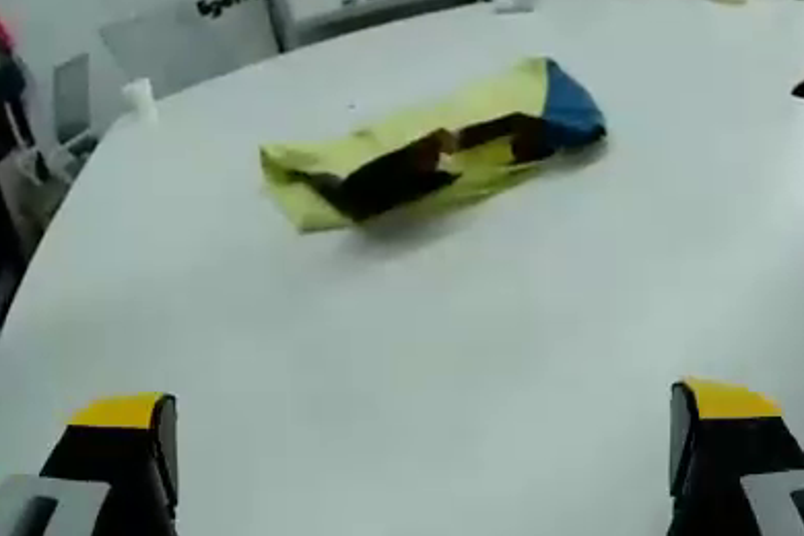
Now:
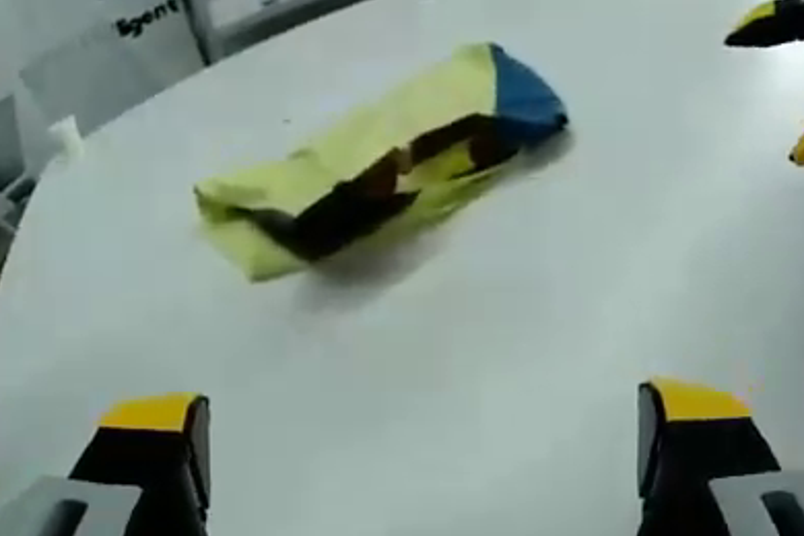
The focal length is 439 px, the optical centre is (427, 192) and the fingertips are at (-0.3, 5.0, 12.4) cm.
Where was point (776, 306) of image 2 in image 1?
[785, 318]
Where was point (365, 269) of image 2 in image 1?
[406, 234]
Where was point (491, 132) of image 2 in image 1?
[534, 132]
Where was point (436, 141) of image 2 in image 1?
[482, 133]
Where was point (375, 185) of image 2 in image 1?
[419, 159]
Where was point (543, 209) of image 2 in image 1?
[579, 206]
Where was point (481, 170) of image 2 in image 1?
[520, 163]
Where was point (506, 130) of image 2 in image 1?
[547, 132]
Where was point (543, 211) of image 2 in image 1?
[579, 208]
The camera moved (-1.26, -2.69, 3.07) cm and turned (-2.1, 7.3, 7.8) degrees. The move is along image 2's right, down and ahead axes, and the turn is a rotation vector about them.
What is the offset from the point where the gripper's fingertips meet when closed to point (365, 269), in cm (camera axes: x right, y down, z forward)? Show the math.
Same point in image 1: (406, 234)
Lens distortion: small
Corrected for the turn = (406, 234) rotated by (2.1, -7.3, -7.8) degrees = (355, 225)
Shift in y = 225 - 269 = -44 px
Pixels from centre = 225 - 192 = 33 px
Depth = (focal length × move down - pixels from centre × move ahead) / shift = (439 × (-2.69) - 33 × 3.07) / (-44) = (-1180.91 - 101.31) / (-44) = -1282.22 / (-44) = 29.1 cm
Right of the camera = (x - centre x) × depth / focal length = (365 - 427) × 29.1 / 439 = -4.1 cm
Down from the camera = (y - centre y) × depth / focal length = (269 - 192) × 29.1 / 439 = 5.1 cm
Offset = (right, down, depth) - fingertips = (-4.1, 5.1, 29.1) - (-0.3, 5.0, 12.4) = (-3.8, 0.1, 16.7) cm
Between the fingers? no
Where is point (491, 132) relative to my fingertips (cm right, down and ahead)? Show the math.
Same point in image 1: (534, 132)
Lens distortion: too large to triangulate
Depth ≈ 32.5 cm
Right of the camera = (x - centre x) × depth / focal length = (491 - 427) × 32.5 / 439 = 4.7 cm
Down from the camera = (y - centre y) × depth / focal length = (132 - 192) × 32.5 / 439 = -4.4 cm
Offset = (right, down, depth) - fingertips = (4.7, -4.4, 32.5) - (-0.3, 5.0, 12.4) = (5.0, -9.4, 20.1) cm
Between the fingers? no
